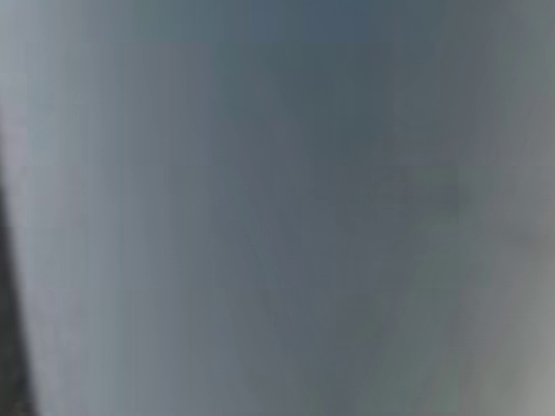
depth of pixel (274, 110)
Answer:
50 millimetres.
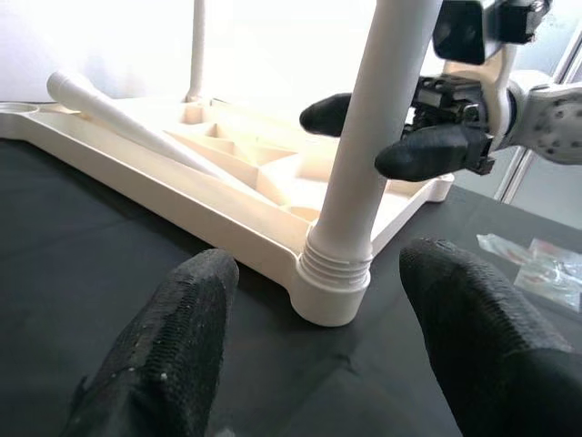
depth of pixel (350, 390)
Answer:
201 millimetres.
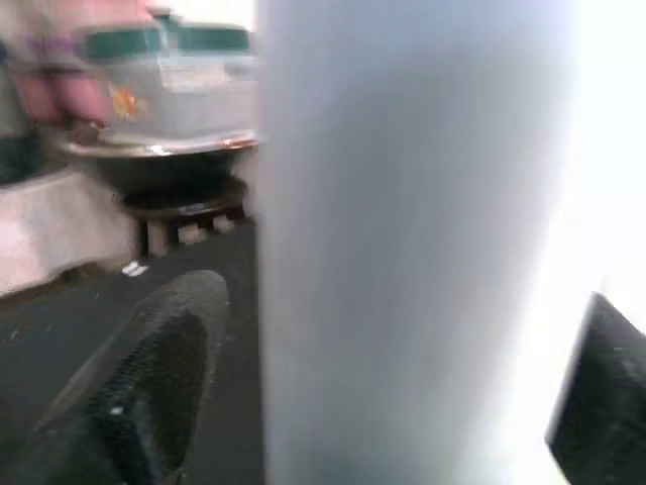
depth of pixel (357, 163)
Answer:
45 millimetres.
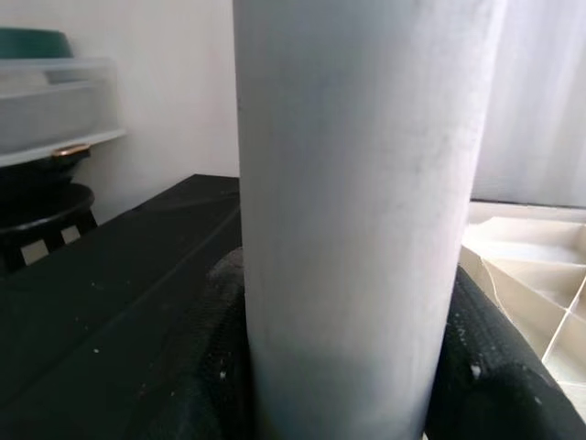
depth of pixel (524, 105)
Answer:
563 millimetres.
